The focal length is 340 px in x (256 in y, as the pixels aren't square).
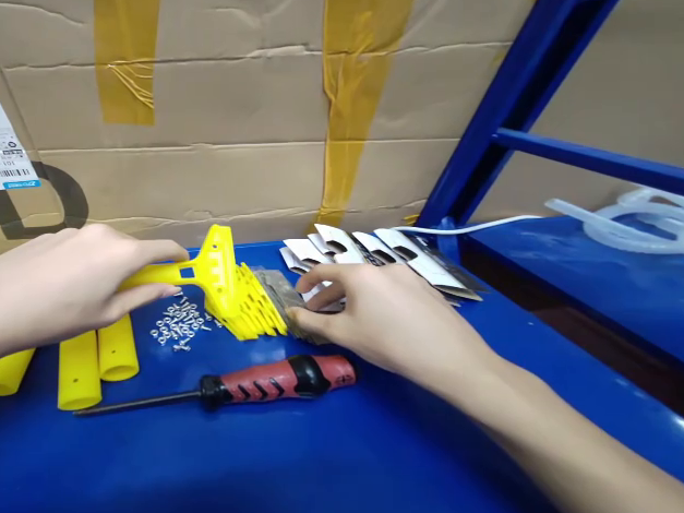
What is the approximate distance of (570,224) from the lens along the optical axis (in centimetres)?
62.5

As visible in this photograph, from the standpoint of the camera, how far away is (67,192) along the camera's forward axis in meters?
0.265

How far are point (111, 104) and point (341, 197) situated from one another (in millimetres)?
286

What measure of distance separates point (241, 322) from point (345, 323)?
0.093 m

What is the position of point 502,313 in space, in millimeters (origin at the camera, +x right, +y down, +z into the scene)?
(133, 64, 423)

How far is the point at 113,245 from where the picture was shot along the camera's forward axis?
159 mm

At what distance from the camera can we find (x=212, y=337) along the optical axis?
299 mm

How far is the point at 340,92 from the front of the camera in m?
0.317

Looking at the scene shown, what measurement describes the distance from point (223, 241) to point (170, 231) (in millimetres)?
124

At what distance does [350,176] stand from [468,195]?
152mm

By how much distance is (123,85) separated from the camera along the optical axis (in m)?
0.212

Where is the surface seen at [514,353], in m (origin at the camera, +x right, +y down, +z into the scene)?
(0.126, 0.101, 0.386)

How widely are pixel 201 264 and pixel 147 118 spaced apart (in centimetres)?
17.4

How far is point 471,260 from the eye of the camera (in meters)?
0.544

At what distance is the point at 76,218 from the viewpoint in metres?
0.293

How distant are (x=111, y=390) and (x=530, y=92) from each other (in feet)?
1.624

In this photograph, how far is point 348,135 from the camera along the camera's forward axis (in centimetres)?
36.6

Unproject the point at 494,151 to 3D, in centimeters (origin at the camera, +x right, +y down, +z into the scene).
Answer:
(14.7, -14.6, 43.2)
